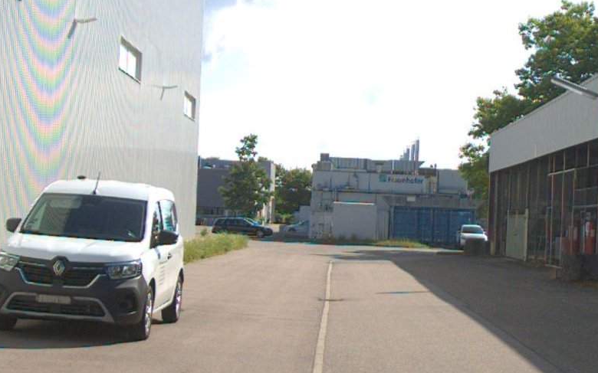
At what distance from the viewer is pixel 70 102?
3213 cm

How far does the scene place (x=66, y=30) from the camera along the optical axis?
3145 centimetres

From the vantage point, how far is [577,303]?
77.3 feet

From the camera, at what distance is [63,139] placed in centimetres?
3135

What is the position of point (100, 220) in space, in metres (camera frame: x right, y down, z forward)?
(-2.59, 0.43, 16.37)

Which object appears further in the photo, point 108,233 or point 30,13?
point 30,13

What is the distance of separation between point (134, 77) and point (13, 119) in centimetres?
1560

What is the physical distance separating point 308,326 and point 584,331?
397 centimetres

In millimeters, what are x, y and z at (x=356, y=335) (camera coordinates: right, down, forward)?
(781, 1937, 16859)

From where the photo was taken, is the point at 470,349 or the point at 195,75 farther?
the point at 195,75

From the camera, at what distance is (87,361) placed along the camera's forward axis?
12364mm

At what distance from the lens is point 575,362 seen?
1344 cm

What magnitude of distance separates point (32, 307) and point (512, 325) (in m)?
7.38

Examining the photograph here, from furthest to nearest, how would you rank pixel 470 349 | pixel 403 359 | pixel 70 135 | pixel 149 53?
pixel 149 53, pixel 70 135, pixel 470 349, pixel 403 359

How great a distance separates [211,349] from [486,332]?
4533 mm

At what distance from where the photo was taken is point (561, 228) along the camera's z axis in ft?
138

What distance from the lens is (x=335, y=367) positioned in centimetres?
1312

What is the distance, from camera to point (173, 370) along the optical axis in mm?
12128

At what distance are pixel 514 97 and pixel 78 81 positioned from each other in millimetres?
43186

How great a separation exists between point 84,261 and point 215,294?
1048 centimetres

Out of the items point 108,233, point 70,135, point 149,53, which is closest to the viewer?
point 108,233

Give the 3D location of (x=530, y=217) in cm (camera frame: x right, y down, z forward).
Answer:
(939, 120, 4991)
